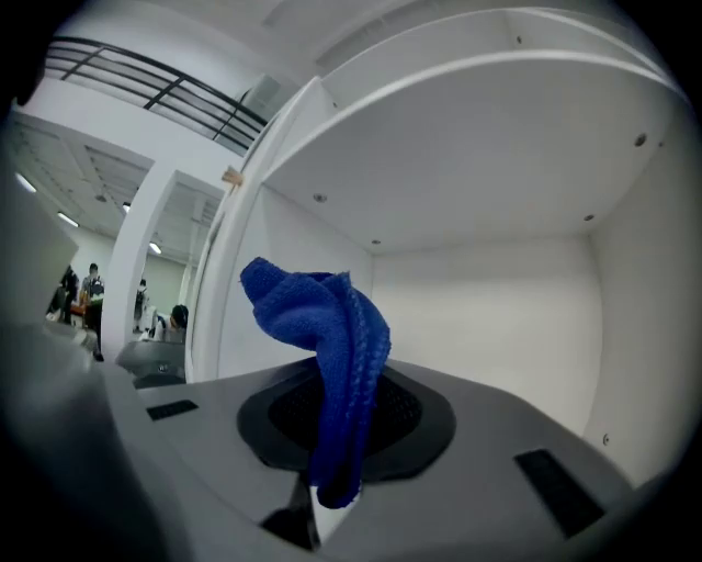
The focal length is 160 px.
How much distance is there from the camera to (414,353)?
24.3 centimetres

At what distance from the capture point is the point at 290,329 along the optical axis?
8.4 centimetres

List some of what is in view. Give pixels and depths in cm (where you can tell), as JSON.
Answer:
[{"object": "shelf", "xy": [493, 142]}, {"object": "cloth", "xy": [330, 352], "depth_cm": 7.7}]

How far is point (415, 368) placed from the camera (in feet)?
0.271

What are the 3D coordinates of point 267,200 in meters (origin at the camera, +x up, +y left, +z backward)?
(0.084, 0.092, -0.160)

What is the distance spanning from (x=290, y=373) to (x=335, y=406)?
0.094 ft

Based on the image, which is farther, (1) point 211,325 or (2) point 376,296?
(2) point 376,296

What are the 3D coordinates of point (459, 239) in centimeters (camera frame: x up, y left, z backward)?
(5.6, -16.2, -22.0)

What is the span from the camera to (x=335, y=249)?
9.73 inches

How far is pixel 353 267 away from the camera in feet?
0.929

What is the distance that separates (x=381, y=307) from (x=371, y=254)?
0.347ft

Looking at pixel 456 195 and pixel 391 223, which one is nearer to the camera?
pixel 456 195

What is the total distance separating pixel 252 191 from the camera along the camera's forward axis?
0.483 feet

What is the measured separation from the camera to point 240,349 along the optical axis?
0.438 ft

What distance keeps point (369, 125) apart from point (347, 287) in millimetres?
106

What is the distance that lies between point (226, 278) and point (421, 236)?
0.246 meters

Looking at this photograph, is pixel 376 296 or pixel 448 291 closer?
pixel 448 291

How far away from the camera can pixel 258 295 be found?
0.295 feet
